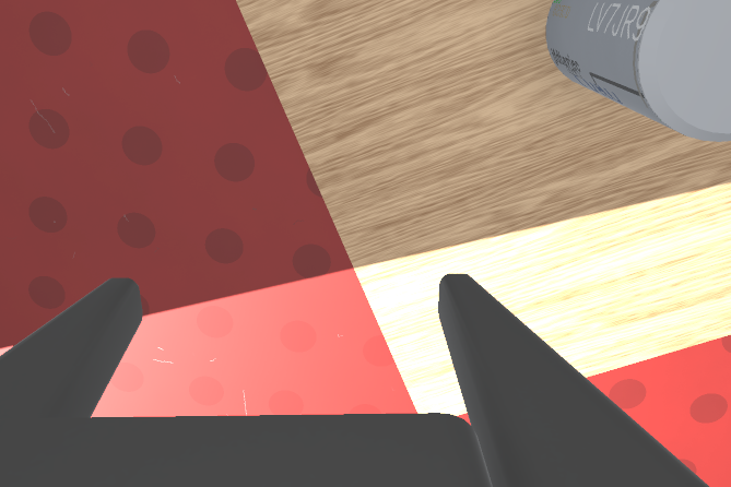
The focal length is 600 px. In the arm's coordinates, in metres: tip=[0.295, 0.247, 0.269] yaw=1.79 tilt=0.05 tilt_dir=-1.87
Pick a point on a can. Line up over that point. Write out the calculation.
Can: pixel (651, 36)
Going straight down, the gripper lands at: (337, 96)
Error right in the image ~ 0.113 m
Error up in the image ~ 0.041 m
Image right, in the arm's axes = (cos(yaw), sin(yaw)) = (cos(1.79), sin(1.79)) = (-0.217, 0.976)
Image up, in the arm's axes = (-sin(yaw), cos(yaw)) = (-0.976, -0.217)
Move = error right * image right + error up * image up = 0.113 * (-0.217, 0.976) + 0.041 * (-0.976, -0.217) = (-0.065, 0.101) m
Goal = tip + move = (0.295, 0.247) + (-0.065, 0.101) = (0.230, 0.348) m
Length of the move = sqrt((-0.065)**2 + 0.101**2) = 0.120 m
Lined up already (within 0.02 m)? 0.120 >= 0.02, so no
